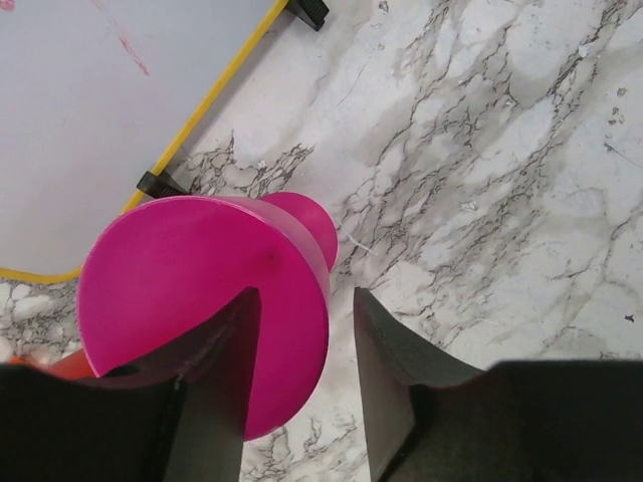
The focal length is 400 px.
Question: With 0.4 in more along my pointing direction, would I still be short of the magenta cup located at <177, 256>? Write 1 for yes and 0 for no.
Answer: 1

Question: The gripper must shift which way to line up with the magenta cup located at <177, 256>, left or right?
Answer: That's left.

